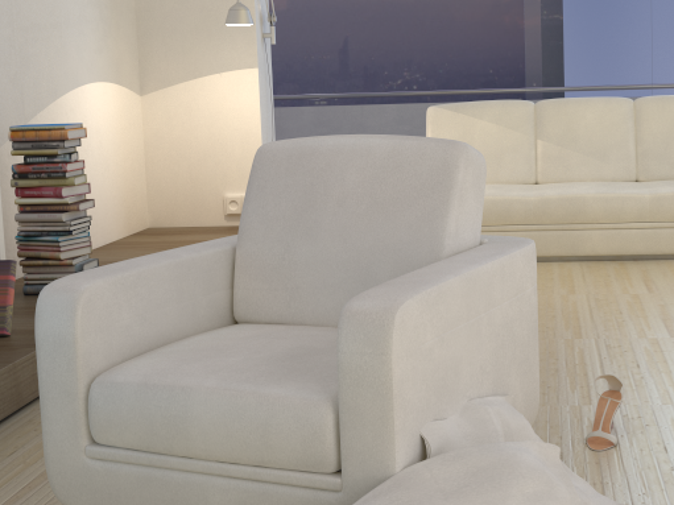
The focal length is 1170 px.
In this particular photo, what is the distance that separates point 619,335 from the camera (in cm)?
440

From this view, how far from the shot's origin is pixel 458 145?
9.51 feet

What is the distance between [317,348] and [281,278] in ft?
1.23

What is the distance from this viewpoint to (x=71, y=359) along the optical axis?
2.68 m

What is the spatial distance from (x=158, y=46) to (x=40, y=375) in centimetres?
449

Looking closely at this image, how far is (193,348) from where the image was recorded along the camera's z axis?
280 centimetres

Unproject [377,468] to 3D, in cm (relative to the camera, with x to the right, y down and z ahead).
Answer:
(8, 43, 232)

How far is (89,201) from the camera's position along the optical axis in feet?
16.4

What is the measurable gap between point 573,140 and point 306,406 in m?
4.57

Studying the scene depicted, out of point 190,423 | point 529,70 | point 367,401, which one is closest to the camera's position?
point 367,401

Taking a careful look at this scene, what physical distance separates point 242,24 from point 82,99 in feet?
3.01

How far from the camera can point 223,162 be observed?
699cm

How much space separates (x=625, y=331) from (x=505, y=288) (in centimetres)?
185

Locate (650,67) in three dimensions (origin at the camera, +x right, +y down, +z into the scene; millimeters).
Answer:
(2460, -1450, 8962)

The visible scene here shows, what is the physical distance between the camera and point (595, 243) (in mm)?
6118

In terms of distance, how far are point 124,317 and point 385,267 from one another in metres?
0.63

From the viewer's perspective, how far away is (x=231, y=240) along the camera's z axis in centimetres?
322

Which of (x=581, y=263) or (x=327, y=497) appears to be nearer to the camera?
(x=327, y=497)

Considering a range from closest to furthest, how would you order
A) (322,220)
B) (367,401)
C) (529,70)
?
(367,401), (322,220), (529,70)

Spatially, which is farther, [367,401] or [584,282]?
[584,282]

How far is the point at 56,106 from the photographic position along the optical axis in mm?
5841

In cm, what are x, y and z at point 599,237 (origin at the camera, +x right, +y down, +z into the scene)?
(139, -8, 611)

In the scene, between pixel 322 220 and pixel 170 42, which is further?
pixel 170 42
